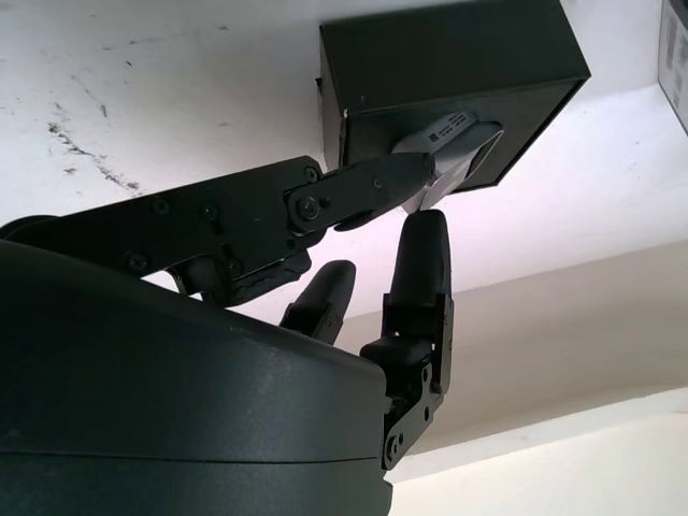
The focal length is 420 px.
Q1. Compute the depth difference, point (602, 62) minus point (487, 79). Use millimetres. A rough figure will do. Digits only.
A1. 48

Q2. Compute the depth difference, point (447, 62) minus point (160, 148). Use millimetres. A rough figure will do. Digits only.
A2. -35

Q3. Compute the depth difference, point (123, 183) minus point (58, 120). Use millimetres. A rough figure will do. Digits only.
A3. 34

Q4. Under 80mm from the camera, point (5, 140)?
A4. No.

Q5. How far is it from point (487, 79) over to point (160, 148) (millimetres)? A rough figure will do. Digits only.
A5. 126

